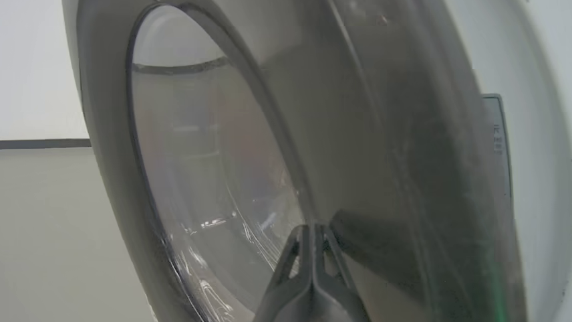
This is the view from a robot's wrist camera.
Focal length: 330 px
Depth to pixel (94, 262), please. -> I'd estimate 832 mm.
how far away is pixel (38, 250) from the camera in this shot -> Depth: 864 mm.
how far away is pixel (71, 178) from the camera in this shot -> Maybe 1159 mm.
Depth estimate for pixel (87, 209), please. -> Somewhere near 1038 mm.
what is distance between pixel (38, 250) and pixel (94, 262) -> 172 mm
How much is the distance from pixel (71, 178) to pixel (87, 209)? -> ~197 mm
